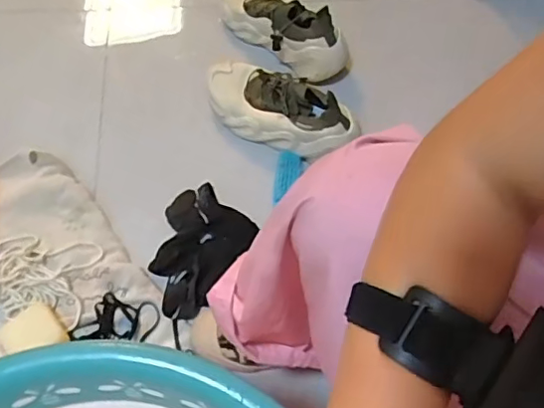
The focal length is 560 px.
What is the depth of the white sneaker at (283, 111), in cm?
85.6
